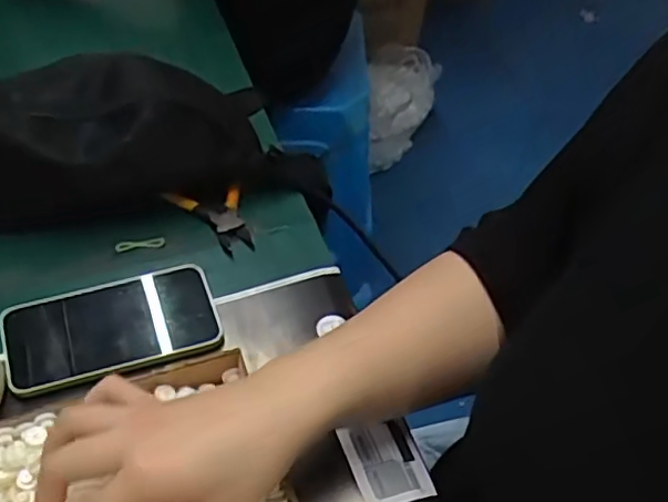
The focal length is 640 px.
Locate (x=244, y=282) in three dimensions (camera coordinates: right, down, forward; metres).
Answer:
(-0.074, 0.026, 0.515)

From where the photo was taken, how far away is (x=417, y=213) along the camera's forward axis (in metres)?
1.680

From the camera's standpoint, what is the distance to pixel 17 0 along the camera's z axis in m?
0.695

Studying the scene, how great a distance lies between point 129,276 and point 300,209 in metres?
0.158

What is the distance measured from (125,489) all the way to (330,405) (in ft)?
0.383

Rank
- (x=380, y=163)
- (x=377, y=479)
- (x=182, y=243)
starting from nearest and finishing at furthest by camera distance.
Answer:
(x=377, y=479) → (x=182, y=243) → (x=380, y=163)

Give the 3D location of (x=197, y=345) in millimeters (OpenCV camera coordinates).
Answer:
(-101, 69, 457)

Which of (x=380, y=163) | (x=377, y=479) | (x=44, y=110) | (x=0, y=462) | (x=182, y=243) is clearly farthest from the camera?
(x=380, y=163)

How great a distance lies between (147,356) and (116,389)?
106 mm

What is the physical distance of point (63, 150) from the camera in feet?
1.573

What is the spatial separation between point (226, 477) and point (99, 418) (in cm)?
7.9

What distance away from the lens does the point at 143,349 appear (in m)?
0.449

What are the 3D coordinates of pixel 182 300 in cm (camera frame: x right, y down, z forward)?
(-11.7, 3.8, 48.2)

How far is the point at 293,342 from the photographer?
0.483 meters

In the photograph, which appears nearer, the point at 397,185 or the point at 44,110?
the point at 44,110

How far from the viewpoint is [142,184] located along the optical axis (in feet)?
1.723

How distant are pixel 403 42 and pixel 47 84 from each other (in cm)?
117.5

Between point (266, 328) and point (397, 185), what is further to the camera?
point (397, 185)

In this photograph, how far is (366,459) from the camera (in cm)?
42.0

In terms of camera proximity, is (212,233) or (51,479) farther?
(212,233)

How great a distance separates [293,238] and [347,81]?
22.25 inches

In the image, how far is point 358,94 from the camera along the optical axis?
1043 mm

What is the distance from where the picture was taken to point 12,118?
470mm
